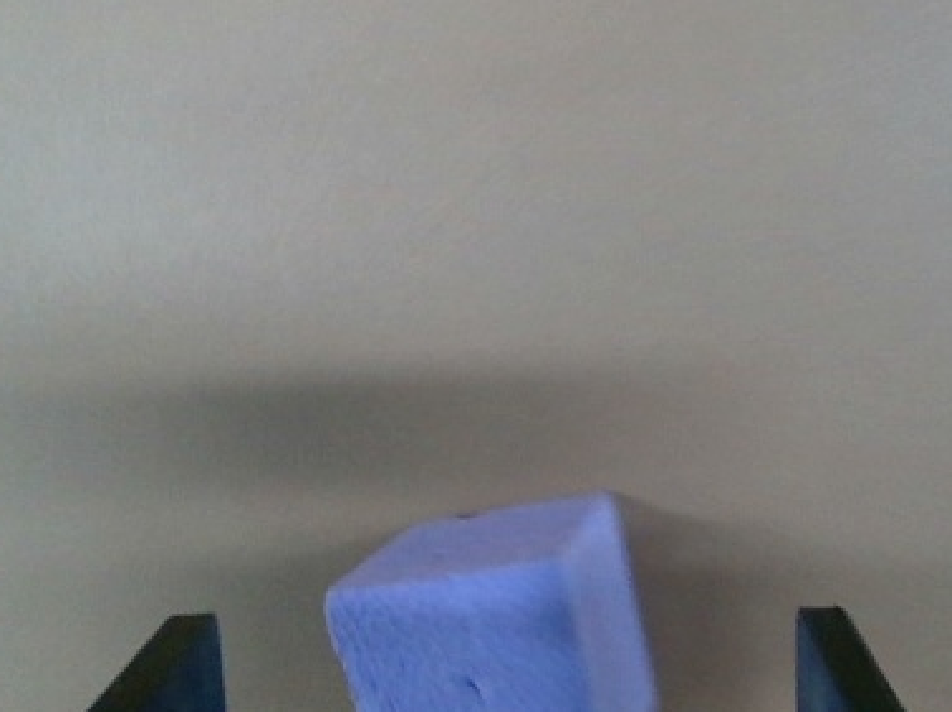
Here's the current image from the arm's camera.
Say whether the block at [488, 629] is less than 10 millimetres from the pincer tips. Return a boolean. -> False
